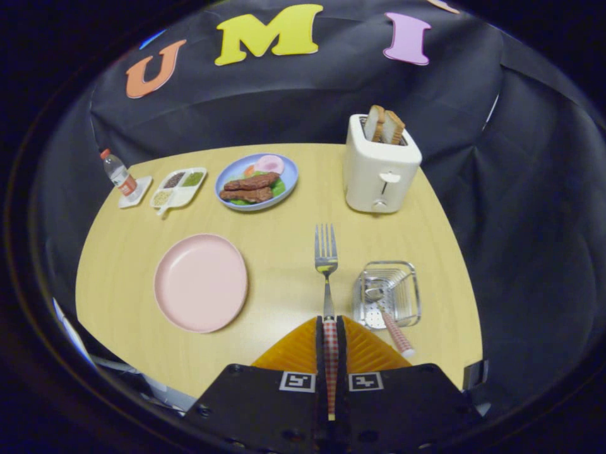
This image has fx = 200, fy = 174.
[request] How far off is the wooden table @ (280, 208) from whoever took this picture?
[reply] The distance from the camera to the wooden table @ (280, 208) is 459 mm.
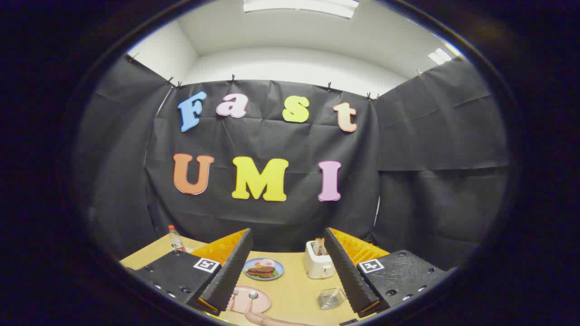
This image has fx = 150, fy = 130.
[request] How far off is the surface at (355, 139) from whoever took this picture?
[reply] The distance from the camera to the surface at (355, 139) is 1020 mm.
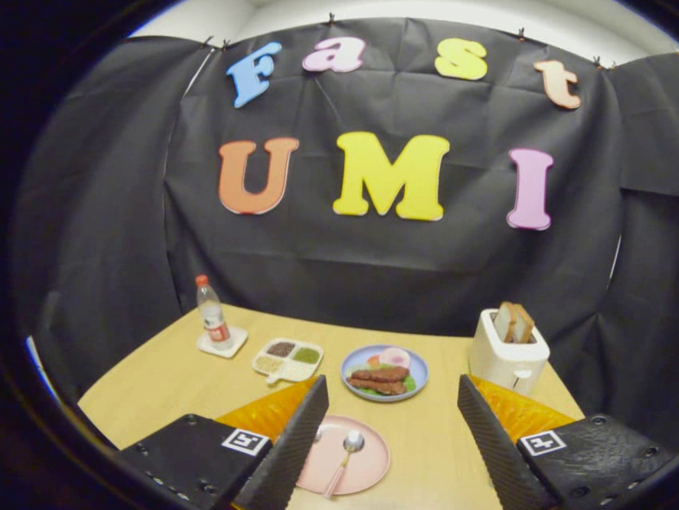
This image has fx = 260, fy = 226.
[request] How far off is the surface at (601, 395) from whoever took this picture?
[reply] The distance from the camera to the surface at (601, 395) is 450 mm.
